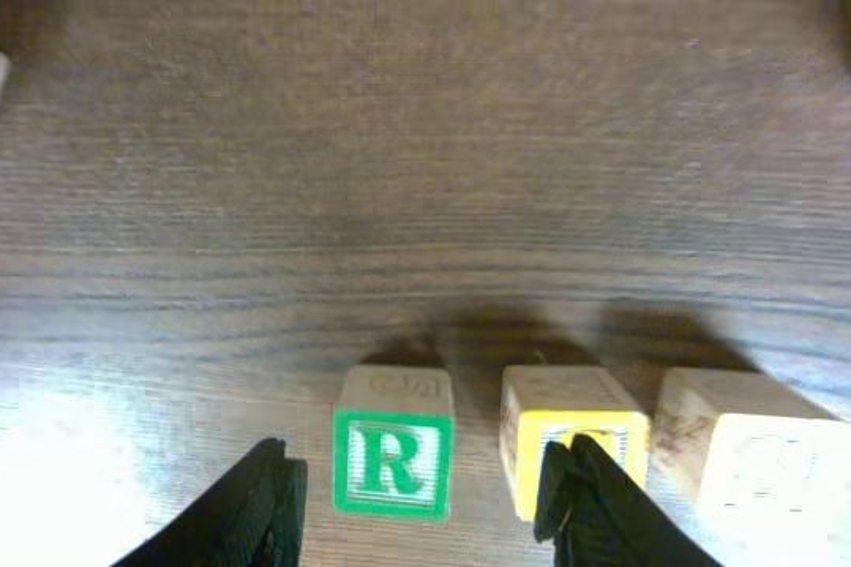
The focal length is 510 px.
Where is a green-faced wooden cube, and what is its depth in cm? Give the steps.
Pixel: (395, 403)
Endpoints: (389, 516), (398, 367)
Span in the image = √((398 - 389)² + (516 - 367)²) = 149 px
Physical span ≈ 4.0 cm
Depth = focal length · physical span / span in the image = 510 · 4.0 / 149 = 13.7 cm
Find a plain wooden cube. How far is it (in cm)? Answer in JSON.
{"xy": [753, 449], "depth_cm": 12.3}
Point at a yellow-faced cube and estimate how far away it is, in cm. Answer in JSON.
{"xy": [564, 400], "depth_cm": 13.0}
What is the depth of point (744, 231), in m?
0.141
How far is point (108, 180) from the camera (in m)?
0.149
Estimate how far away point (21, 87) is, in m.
0.145
